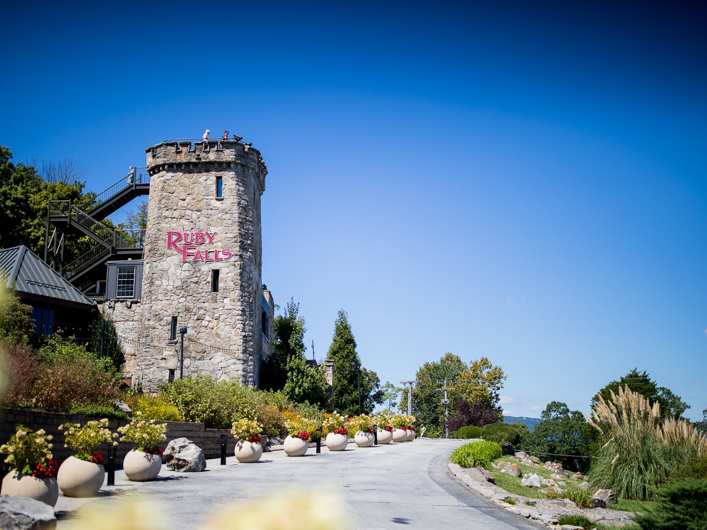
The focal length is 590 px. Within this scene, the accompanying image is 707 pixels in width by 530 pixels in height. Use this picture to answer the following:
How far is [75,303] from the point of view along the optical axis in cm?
2797

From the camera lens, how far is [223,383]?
2632 cm

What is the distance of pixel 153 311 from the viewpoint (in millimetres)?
31855

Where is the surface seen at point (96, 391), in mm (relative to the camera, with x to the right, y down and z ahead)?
(-7659, 3768, 17377)

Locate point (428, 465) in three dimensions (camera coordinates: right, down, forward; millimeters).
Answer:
(2524, 6742, 19782)

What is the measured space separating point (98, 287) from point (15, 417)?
23.1 metres

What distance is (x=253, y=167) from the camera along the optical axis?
34.7 m

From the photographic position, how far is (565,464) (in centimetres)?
3610

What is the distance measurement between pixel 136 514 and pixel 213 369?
100 ft

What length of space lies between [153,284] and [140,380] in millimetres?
5191

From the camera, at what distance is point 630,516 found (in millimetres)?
11669

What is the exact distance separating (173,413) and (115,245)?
17.6m

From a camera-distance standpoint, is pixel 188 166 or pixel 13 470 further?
pixel 188 166

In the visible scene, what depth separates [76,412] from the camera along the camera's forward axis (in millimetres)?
15133

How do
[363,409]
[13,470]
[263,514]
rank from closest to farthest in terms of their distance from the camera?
1. [263,514]
2. [13,470]
3. [363,409]

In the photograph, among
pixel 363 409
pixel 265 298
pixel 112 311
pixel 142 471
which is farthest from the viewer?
pixel 363 409

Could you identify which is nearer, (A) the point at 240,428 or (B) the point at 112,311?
(A) the point at 240,428

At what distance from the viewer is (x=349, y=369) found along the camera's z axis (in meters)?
50.4

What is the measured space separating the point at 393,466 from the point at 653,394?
28.2 m

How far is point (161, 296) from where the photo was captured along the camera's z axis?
32031mm

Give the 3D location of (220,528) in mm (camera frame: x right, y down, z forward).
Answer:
(-394, 778, 1728)

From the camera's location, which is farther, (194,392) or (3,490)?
(194,392)

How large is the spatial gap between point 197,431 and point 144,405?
7.07 feet
